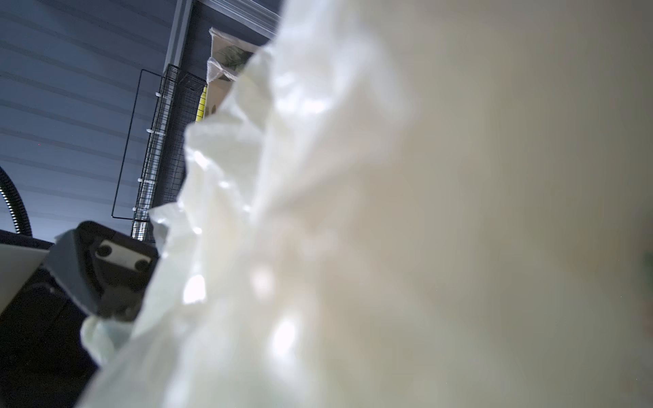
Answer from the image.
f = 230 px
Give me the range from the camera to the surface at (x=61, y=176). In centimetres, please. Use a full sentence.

The surface at (x=61, y=176) has a depth from the camera of 55.9 cm.

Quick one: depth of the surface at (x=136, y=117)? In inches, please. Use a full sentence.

The distance from the camera to the surface at (x=136, y=117) is 23.3 in.

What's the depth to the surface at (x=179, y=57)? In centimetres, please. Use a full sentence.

Relative to the camera, the surface at (x=179, y=57) sits at a depth of 59.3 cm.

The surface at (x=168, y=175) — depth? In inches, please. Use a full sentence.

Looking through the camera, the surface at (x=168, y=175) is about 24.8 in away.

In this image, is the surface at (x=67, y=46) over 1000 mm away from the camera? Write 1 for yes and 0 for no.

0

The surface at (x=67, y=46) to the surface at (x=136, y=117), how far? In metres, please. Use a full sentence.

The actual distance between the surface at (x=67, y=46) and the surface at (x=136, y=117) is close to 0.184 m.

